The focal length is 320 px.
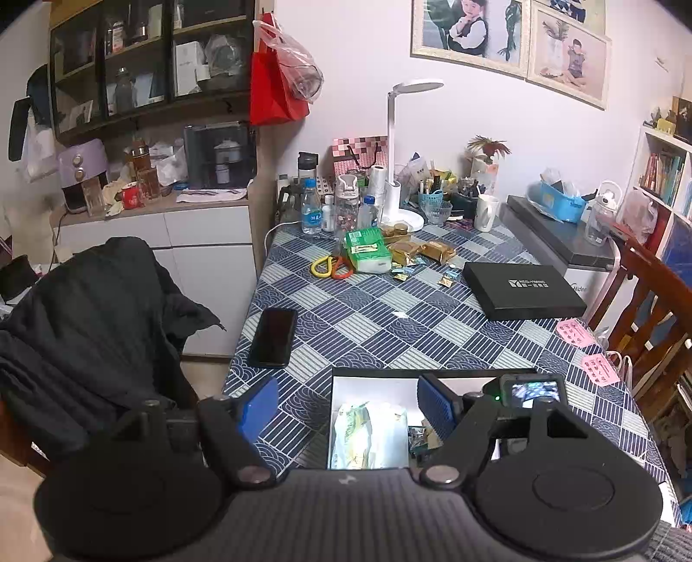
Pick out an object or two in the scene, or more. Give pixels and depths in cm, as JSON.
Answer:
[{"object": "dark jacket", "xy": [87, 329], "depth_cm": 41.1}, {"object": "green tissue pack", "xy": [368, 255], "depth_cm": 83.4}, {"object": "flat black box lid", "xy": [523, 290], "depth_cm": 77.1}, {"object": "black phone", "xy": [275, 331], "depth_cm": 66.2}]

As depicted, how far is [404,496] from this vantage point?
5.3 centimetres

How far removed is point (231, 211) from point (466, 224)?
85.8 centimetres

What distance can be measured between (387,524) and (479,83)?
152.5cm

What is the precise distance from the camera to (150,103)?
2.873ft

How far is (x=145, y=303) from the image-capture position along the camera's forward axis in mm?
535

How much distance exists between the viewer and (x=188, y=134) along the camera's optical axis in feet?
3.05

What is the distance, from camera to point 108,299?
463mm

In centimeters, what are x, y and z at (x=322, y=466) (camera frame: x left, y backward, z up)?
(3.8, -45.1, -25.2)

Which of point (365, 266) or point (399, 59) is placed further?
point (399, 59)

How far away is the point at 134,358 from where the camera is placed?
0.49m

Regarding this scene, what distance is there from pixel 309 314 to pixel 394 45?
1135 mm

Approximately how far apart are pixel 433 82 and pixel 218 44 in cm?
76.0

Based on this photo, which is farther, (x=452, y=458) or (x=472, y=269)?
(x=472, y=269)

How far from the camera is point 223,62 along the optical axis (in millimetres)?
848

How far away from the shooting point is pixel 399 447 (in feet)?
1.37

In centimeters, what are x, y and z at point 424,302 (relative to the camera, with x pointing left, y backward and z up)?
(-19.2, -77.9, 0.2)

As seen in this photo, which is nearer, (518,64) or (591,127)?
(518,64)
